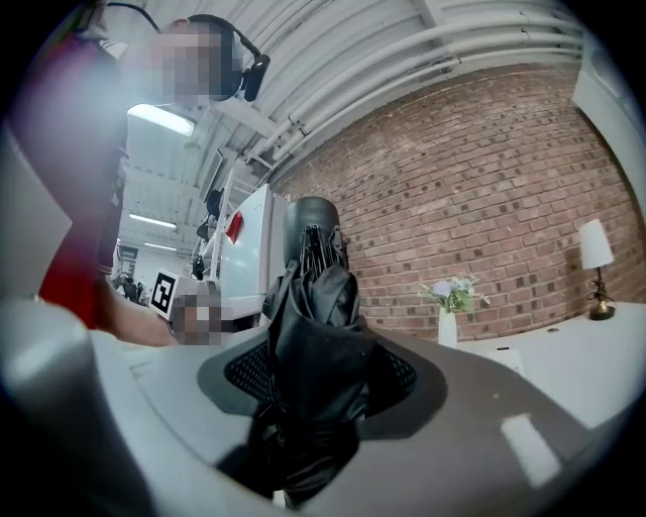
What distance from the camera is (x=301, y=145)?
1.387m

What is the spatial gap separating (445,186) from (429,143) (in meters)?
0.335

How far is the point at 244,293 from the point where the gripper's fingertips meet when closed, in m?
0.570

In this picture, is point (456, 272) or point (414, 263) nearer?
point (456, 272)

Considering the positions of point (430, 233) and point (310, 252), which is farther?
point (430, 233)

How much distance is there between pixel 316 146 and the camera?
1483 mm

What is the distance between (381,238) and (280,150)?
4.714 ft

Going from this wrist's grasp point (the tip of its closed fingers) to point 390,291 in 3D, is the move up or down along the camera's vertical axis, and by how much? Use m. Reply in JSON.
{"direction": "down", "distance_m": 0.152}

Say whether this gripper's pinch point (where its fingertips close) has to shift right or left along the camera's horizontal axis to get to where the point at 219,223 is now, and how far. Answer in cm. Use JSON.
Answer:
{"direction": "left", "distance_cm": 70.3}

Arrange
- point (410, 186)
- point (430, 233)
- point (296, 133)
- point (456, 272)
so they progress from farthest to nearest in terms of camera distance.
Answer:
point (296, 133), point (410, 186), point (430, 233), point (456, 272)

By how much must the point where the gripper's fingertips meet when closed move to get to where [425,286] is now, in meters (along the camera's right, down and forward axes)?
(0.524, 0.107, 0.562)

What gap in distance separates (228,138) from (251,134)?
32.7 cm

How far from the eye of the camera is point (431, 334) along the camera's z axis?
0.604m

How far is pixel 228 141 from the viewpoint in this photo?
158.4 cm

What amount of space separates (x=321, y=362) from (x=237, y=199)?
1.416 m

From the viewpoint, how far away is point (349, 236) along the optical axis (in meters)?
1.029

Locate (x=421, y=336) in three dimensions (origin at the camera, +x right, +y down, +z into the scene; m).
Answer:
(0.501, 0.415, 0.634)

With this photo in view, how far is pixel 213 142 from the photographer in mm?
1533

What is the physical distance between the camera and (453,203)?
624 millimetres

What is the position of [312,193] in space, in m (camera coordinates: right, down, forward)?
(-0.086, -0.569, 1.372)

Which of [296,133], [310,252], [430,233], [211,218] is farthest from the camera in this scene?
[211,218]

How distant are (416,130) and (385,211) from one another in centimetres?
64.8

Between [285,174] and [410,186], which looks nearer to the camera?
[410,186]

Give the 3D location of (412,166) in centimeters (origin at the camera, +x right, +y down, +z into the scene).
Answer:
(56.2, -54.6, 79.0)

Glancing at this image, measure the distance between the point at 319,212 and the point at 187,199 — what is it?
12.810 ft

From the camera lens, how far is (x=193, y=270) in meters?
1.263

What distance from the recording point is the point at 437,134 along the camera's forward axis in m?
0.683
